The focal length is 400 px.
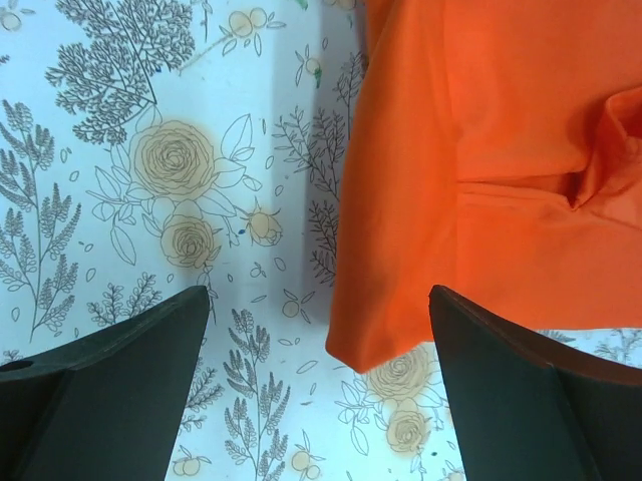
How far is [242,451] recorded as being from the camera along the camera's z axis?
0.22m

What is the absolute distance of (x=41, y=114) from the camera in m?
0.18

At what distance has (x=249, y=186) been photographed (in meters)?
0.21

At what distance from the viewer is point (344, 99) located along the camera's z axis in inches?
8.56

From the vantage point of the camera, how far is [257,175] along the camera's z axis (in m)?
0.21

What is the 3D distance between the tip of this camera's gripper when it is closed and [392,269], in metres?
0.04

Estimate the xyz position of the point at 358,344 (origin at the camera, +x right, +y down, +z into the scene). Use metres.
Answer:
(0.016, 0.042, 0.167)

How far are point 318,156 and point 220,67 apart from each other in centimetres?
6.7

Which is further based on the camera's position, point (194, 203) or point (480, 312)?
point (194, 203)

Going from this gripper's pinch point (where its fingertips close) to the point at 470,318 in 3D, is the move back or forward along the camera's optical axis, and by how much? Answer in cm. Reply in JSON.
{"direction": "back", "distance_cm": 3.9}

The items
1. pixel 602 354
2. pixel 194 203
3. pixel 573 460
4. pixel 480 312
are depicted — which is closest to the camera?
pixel 573 460

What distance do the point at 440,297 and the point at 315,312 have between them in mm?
96

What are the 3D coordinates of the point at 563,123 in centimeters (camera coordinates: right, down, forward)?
(15.0, -7.5, 24.2)

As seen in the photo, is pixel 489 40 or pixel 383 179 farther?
pixel 489 40

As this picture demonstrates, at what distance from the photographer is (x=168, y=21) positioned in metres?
0.19

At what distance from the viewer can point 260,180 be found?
20.9cm

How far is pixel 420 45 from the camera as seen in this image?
0.17 m

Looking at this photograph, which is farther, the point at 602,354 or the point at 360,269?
the point at 602,354

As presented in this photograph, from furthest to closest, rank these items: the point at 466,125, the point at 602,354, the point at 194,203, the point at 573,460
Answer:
1. the point at 602,354
2. the point at 466,125
3. the point at 194,203
4. the point at 573,460

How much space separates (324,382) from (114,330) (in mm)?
149

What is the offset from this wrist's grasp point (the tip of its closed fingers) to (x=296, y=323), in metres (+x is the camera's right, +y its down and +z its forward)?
(-0.012, 0.024, 0.070)

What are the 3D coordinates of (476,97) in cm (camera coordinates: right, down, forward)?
(9.0, -8.5, 22.7)

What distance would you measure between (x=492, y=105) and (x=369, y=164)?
0.367ft

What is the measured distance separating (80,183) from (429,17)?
18.5cm

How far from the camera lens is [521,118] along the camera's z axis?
0.23 metres

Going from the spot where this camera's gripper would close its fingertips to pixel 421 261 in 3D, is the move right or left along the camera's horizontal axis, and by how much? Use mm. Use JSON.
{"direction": "right", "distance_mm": 48}
